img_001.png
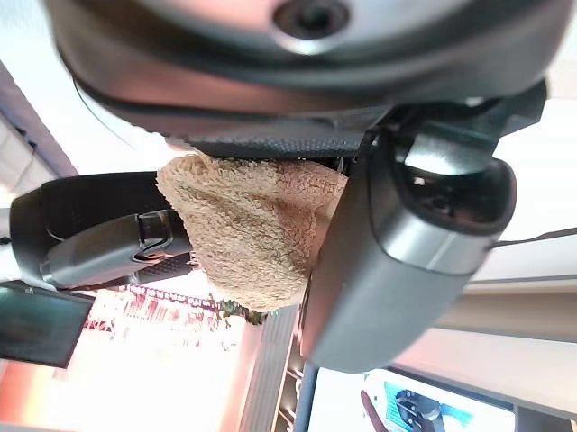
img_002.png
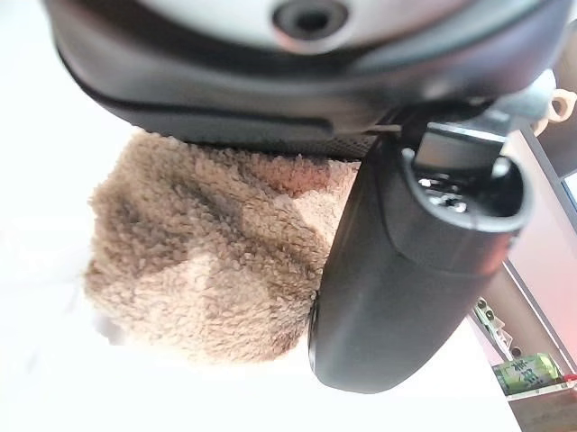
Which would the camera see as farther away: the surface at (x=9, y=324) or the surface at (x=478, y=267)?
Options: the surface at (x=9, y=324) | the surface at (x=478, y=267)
the surface at (x=9, y=324)

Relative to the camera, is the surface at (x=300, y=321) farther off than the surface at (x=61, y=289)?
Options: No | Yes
No

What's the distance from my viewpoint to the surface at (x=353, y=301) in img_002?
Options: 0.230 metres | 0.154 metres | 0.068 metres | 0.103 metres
0.068 metres

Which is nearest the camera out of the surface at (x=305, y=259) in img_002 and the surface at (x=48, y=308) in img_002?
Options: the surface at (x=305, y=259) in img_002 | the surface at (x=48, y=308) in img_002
the surface at (x=305, y=259) in img_002

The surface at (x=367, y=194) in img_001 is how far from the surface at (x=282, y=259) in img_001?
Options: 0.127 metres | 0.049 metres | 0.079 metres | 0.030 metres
0.049 metres

